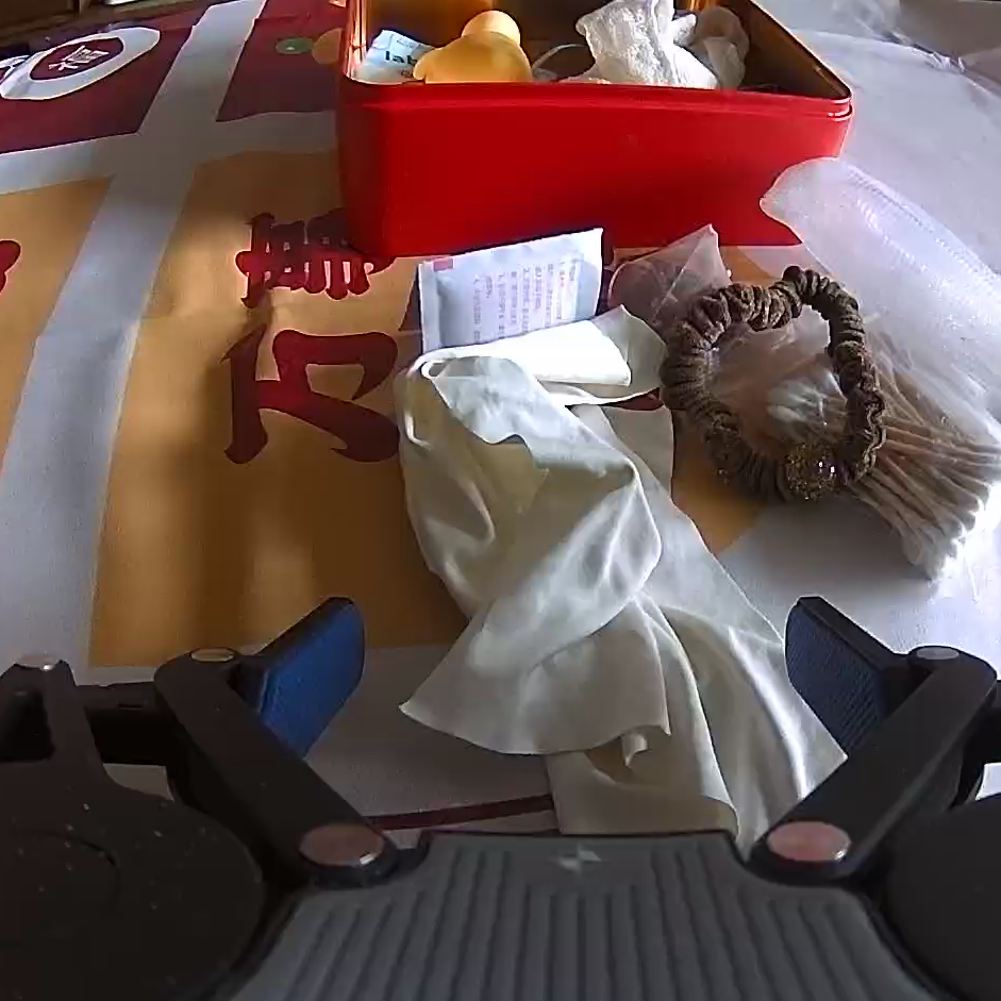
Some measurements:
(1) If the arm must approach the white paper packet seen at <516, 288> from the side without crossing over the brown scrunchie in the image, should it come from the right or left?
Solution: left
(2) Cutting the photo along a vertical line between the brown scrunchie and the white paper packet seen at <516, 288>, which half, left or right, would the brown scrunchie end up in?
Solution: right
